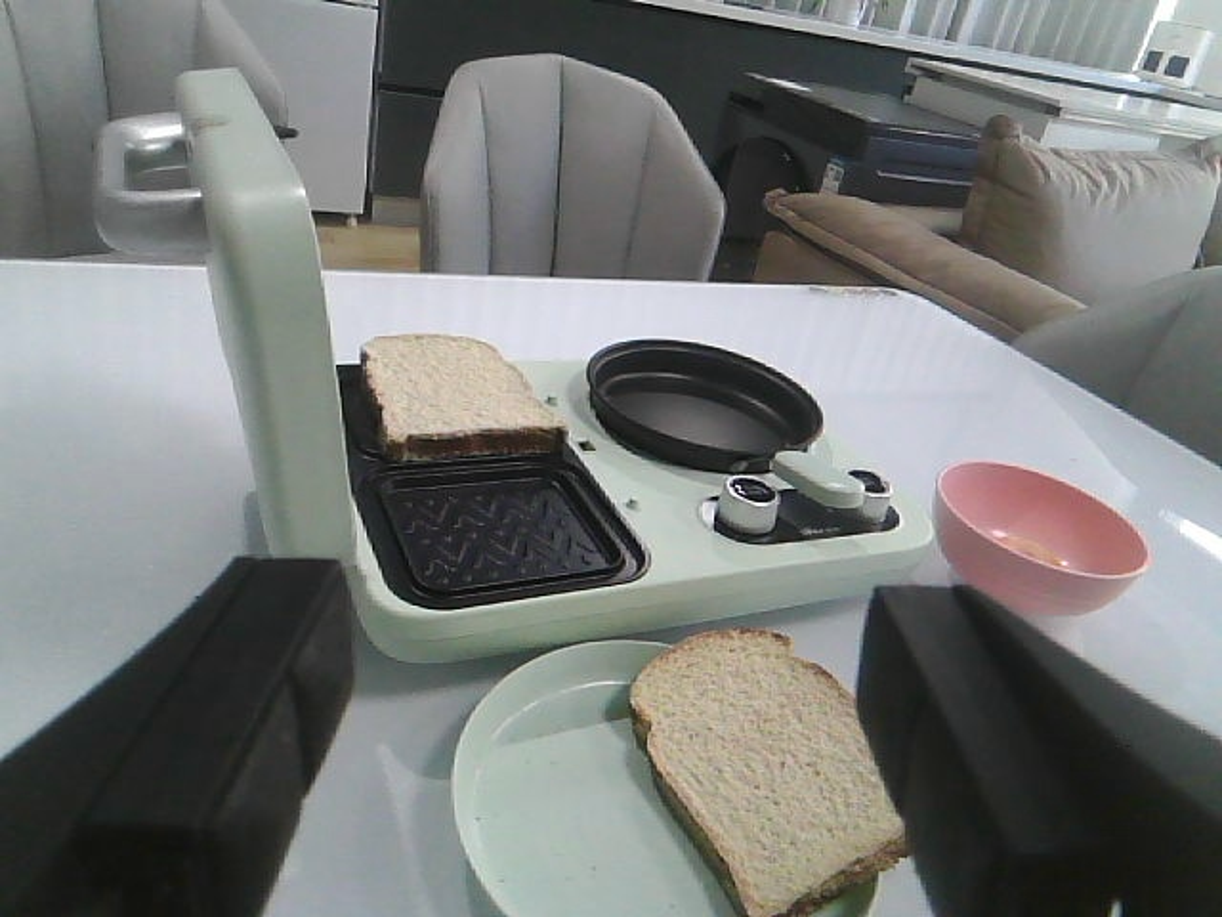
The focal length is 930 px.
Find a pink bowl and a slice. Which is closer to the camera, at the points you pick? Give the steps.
Pink bowl: at (1024, 535), depth ≈ 66.2 cm
Slice: at (447, 396), depth ≈ 56.8 cm
Compare the depths: 56.8 < 66.2
Closer to the camera: slice
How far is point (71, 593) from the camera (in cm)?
47.1
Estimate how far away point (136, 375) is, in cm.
67.2
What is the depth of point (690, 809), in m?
0.401
